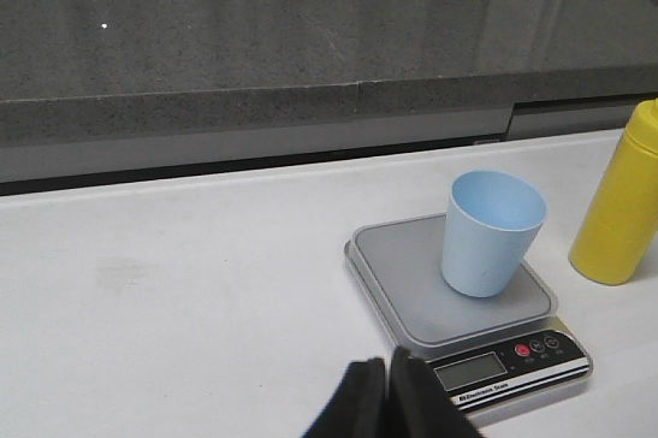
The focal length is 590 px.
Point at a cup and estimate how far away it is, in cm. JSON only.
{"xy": [496, 211], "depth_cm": 48.2}
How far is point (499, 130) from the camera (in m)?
0.755
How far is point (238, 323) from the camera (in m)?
0.478
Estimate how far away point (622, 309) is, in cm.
55.1
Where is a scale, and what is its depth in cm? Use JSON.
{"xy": [503, 357], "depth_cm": 45.9}
